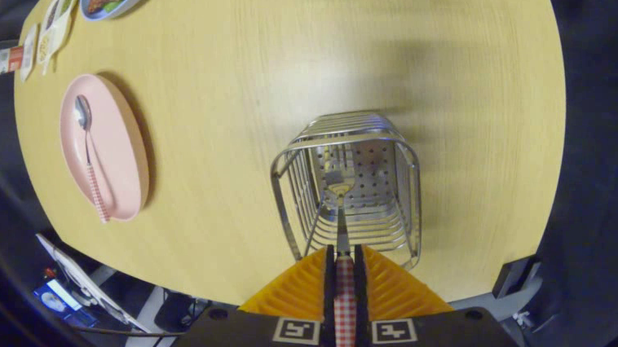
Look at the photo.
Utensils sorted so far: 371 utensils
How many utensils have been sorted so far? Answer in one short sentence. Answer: So far, 371 utensils have been sorted.
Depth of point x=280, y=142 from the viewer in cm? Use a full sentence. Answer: Looking through the camera, point x=280, y=142 is about 23.5 cm away.
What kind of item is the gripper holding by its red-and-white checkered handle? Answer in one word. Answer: Utensil
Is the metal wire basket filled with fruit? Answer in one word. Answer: No
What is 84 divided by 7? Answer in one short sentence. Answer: 84 divided by 7 is 12.
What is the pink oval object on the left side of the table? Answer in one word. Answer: Plate
